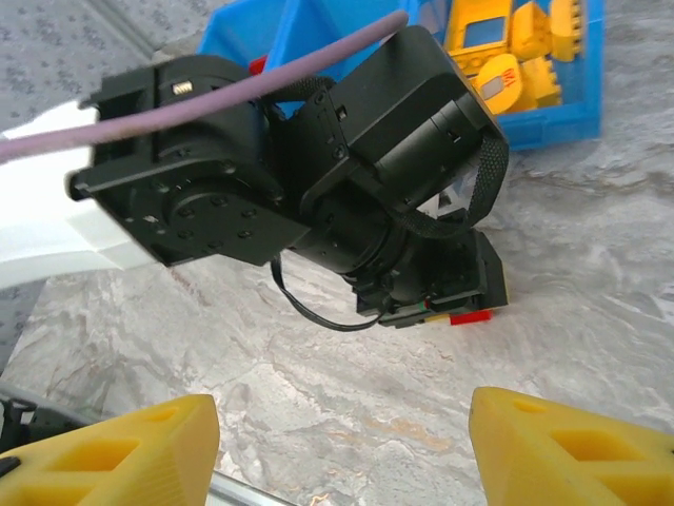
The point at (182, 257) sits 18.2 cm from the camera.
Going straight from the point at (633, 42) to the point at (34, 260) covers 49.8 cm.
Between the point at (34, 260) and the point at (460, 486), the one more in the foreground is the point at (34, 260).
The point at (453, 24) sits 46.9 cm from the camera.
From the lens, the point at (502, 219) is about 37.5 cm away.
